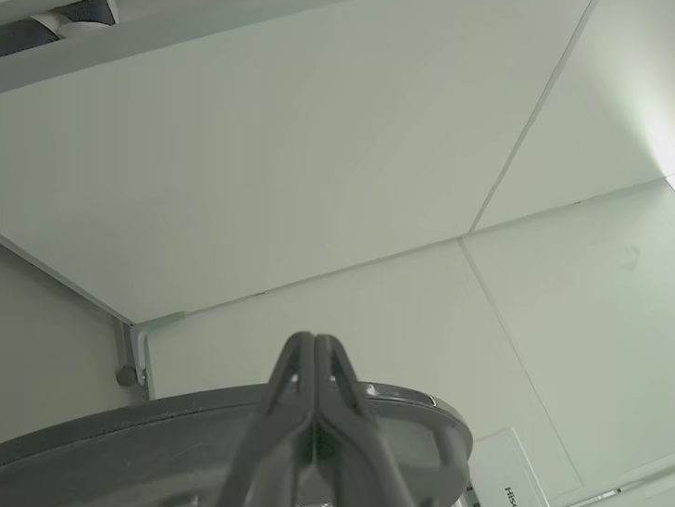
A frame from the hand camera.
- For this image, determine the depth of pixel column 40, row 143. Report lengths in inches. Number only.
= 27.4
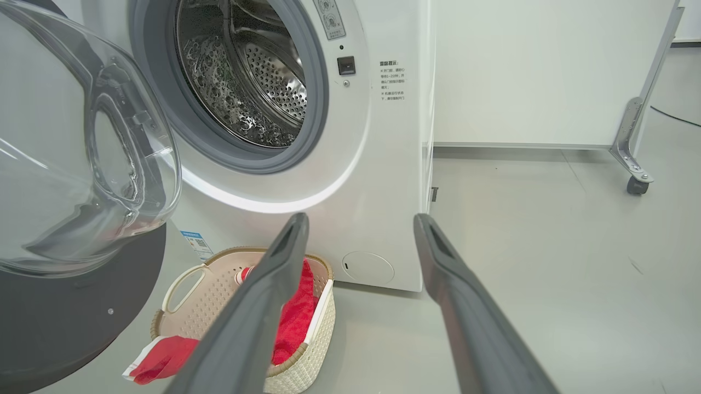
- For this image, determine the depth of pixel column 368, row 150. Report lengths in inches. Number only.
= 15.2
